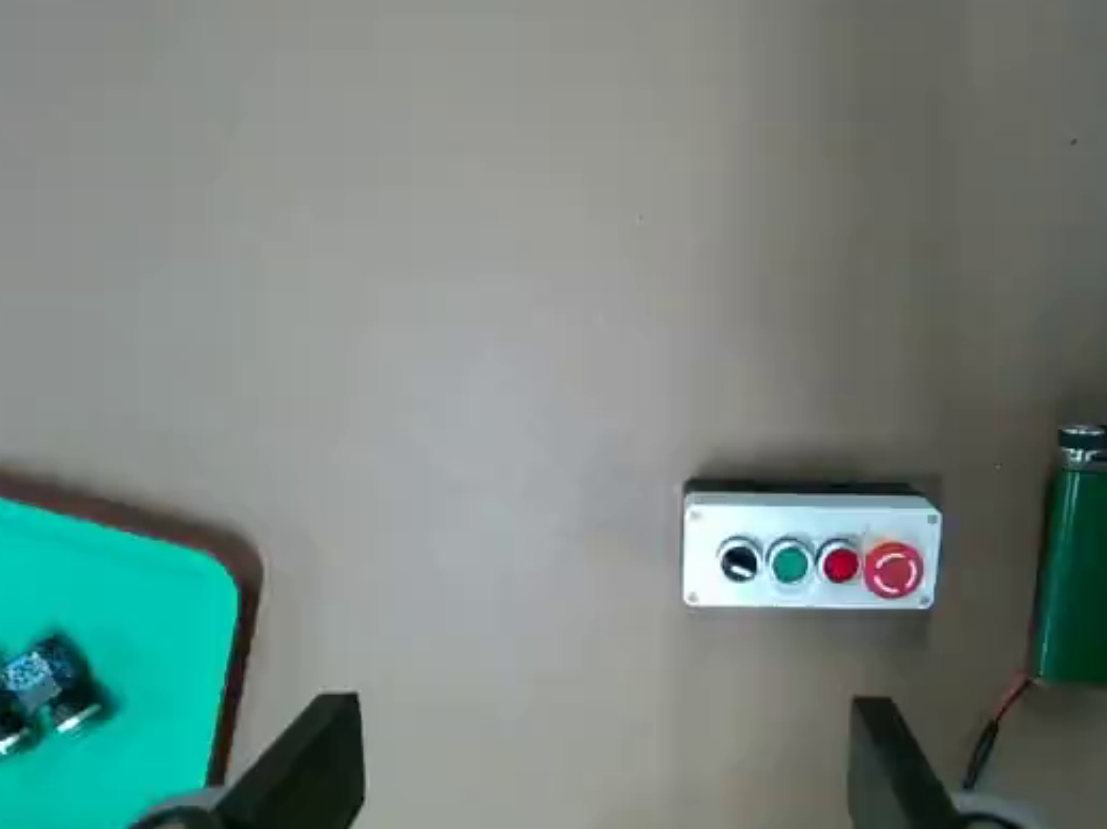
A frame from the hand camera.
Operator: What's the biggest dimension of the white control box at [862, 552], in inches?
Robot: 6.7
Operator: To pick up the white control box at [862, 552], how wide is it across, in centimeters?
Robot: 7.6
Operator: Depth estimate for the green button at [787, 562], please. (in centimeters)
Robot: 54.4
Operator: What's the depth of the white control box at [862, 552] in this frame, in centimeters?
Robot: 54.8
